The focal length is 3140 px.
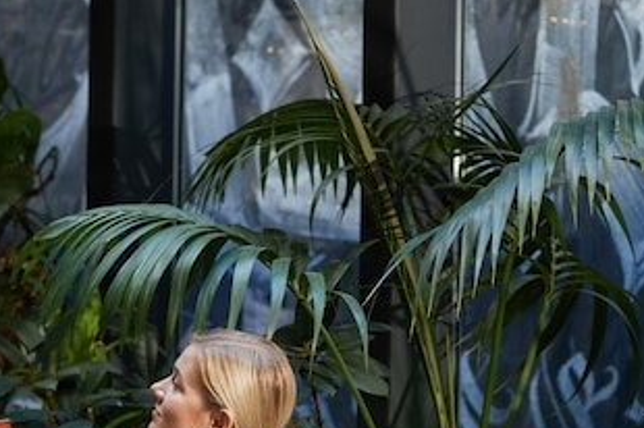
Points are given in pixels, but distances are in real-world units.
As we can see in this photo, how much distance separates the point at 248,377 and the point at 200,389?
79 mm

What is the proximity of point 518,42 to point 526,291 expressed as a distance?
895 millimetres

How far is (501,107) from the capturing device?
7.35m

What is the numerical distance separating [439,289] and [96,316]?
1738 millimetres

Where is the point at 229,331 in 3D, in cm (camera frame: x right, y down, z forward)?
(-15, 19, 513)

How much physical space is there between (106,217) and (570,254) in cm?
98

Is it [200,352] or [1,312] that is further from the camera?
[1,312]

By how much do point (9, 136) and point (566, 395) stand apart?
6.12 ft

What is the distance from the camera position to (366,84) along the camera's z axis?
24.2 feet

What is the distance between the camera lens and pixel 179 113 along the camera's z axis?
330 inches

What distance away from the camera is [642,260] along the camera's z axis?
697cm

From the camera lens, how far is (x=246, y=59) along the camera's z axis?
8.15 metres

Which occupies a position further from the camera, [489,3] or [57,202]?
[57,202]

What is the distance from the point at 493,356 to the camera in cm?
647

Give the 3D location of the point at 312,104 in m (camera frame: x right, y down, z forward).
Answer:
(-0.02, -0.23, 6.75)

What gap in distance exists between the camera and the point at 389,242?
257 inches

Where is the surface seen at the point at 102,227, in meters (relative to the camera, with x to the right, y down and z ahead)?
(-0.46, 0.03, 6.60)

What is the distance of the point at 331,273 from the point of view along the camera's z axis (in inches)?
259

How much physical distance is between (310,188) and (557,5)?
3.12ft

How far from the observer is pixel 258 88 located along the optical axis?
8.10m

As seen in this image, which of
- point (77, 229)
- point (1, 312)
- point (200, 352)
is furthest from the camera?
point (1, 312)

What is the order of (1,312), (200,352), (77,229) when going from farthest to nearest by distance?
(1,312) → (77,229) → (200,352)

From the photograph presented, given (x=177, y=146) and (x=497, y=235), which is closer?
(x=497, y=235)
